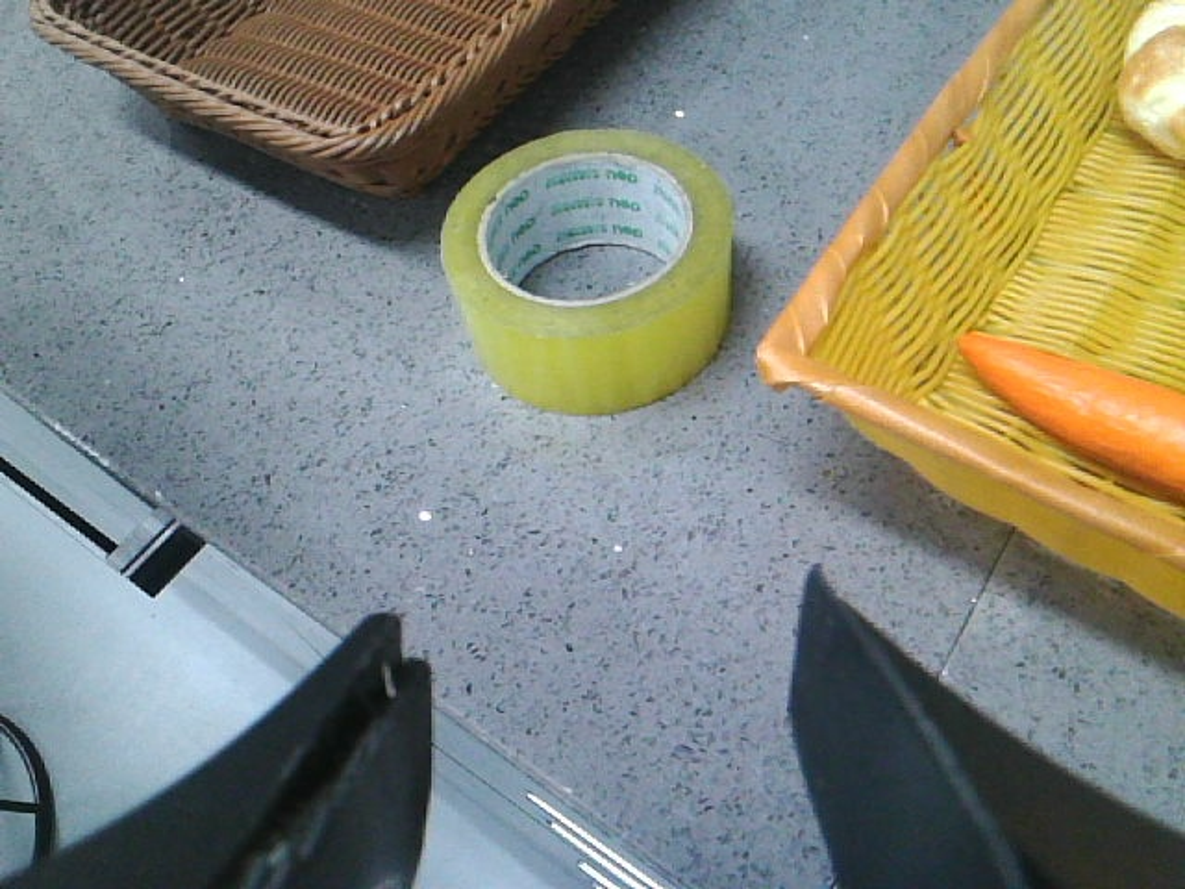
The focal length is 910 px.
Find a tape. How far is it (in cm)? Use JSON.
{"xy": [574, 189], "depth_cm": 38.0}
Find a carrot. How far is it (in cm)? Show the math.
Location: (1117, 417)
Edge pixels: (1061, 440), (1098, 368)
Apparent size = sqrt((1098 - 1061)^2 + (440 - 368)^2) = 81 px
Real size ≈ 2.6 cm
Depth = focal length * real size / apparent size = 910 * 2.6 / 81 = 29.2 cm
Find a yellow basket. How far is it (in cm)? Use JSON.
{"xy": [1026, 221], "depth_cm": 35.9}
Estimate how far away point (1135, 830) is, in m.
0.065
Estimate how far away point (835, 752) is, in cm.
9.8
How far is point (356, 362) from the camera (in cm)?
38.2
